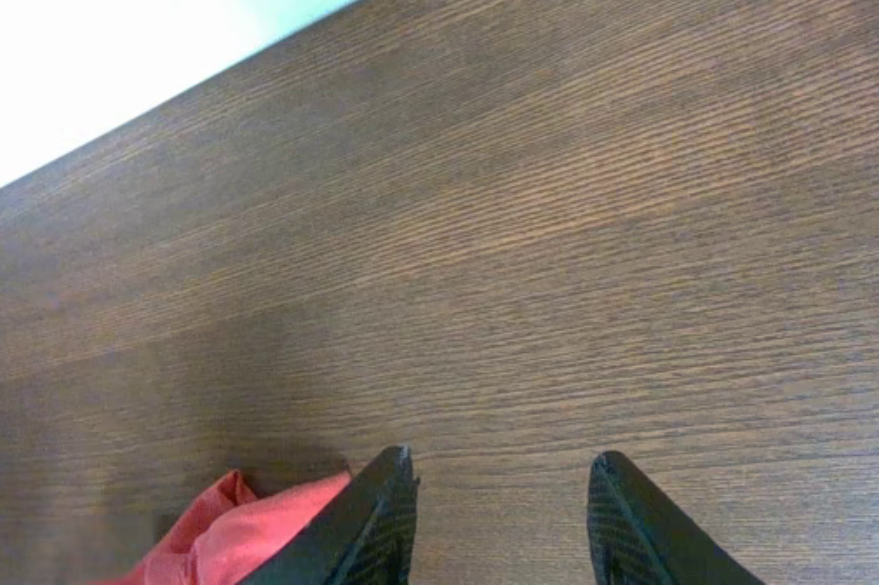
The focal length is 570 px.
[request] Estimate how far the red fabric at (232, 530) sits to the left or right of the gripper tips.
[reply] 13.5 cm left.
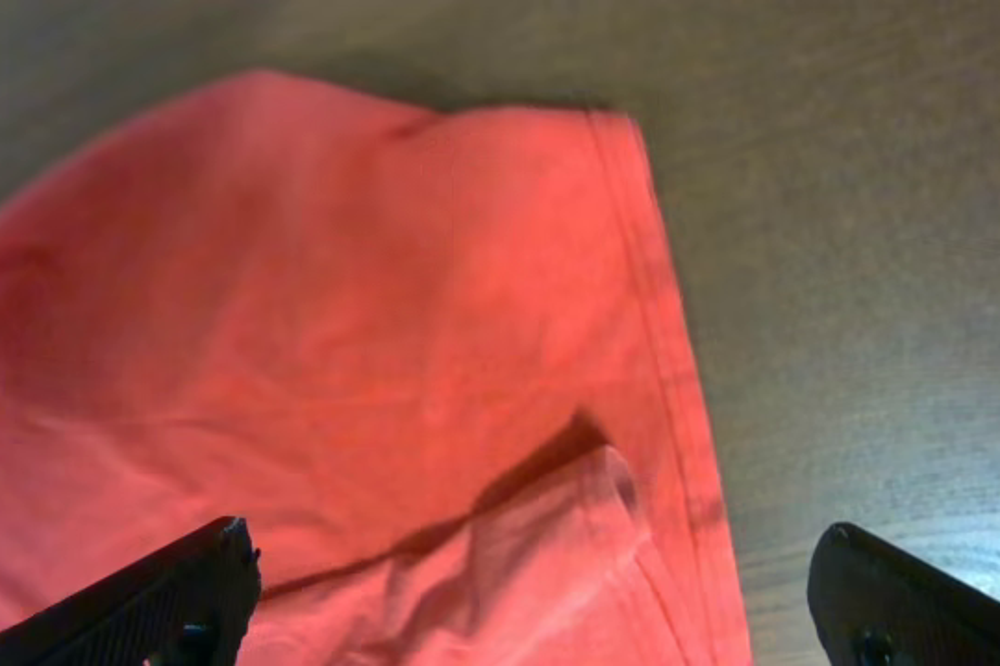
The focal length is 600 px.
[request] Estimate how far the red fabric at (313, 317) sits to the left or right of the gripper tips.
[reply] 10.0 cm left.
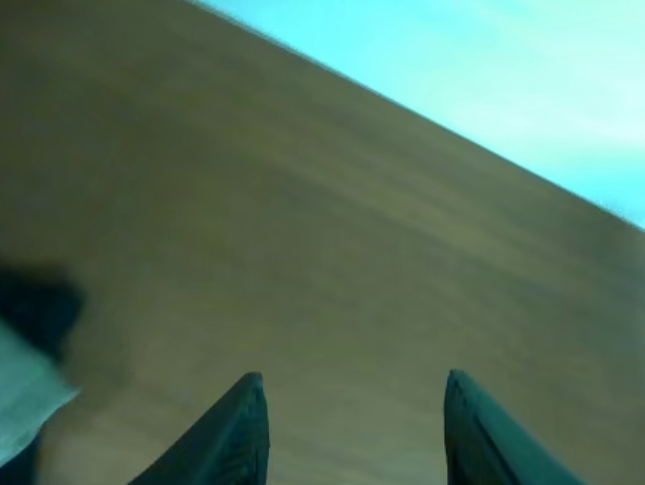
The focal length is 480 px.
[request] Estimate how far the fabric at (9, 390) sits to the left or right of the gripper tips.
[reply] 23.0 cm left.
